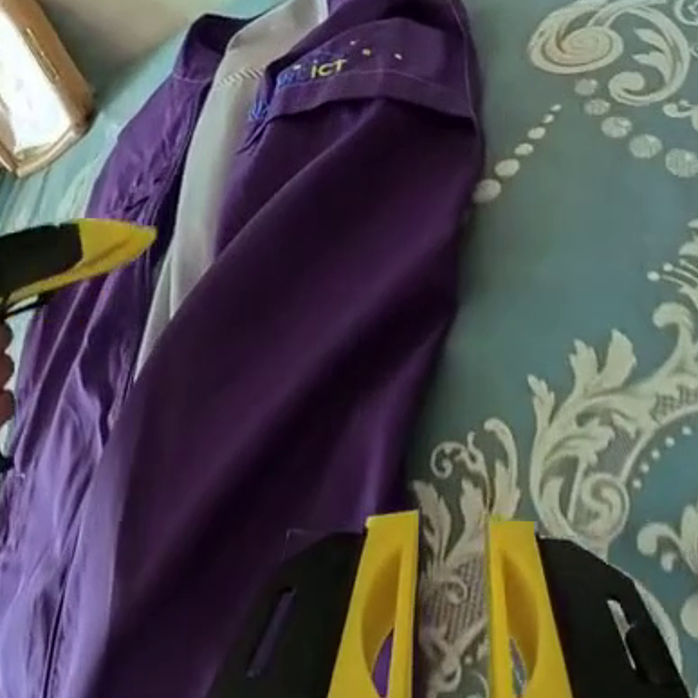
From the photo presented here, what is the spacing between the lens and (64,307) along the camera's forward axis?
505mm

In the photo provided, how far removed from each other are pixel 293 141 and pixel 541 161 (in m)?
0.15

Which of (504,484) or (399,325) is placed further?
(399,325)

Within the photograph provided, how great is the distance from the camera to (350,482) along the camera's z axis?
8.68 inches

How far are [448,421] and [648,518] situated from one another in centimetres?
9.5

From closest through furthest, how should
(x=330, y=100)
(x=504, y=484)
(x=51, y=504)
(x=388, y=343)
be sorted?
(x=504, y=484), (x=388, y=343), (x=330, y=100), (x=51, y=504)

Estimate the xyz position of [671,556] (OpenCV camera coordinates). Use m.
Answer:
(0.114, 0.066, 0.143)

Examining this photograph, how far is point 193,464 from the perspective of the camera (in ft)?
0.77

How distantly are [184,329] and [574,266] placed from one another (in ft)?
0.60

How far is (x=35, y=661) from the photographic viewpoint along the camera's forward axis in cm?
30.4

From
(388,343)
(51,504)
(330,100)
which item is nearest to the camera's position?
(388,343)

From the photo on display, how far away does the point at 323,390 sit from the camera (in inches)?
9.27

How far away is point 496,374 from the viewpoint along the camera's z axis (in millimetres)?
215

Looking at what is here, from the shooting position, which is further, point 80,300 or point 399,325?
point 80,300

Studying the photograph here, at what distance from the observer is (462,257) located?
25.3 centimetres

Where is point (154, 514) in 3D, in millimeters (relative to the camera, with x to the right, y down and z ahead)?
(-97, 74, 232)

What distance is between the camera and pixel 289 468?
0.24 meters

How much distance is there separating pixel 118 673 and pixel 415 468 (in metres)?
0.20

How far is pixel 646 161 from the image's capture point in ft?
0.72

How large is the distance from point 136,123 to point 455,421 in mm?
522

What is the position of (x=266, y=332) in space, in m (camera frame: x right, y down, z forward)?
(-0.040, -0.009, 0.250)

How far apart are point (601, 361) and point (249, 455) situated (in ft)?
0.52
